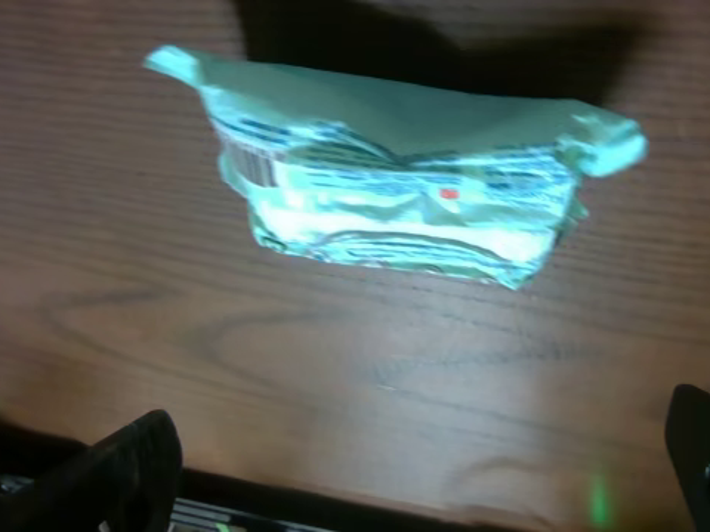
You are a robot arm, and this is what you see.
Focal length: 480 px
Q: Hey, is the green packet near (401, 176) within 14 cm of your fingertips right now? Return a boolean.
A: True
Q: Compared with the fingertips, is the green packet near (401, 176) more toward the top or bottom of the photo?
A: Top
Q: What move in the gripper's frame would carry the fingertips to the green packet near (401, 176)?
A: 0.2 cm to the left, then 4.0 cm up, then 5.2 cm forward
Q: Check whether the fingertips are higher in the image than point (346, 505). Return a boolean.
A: True
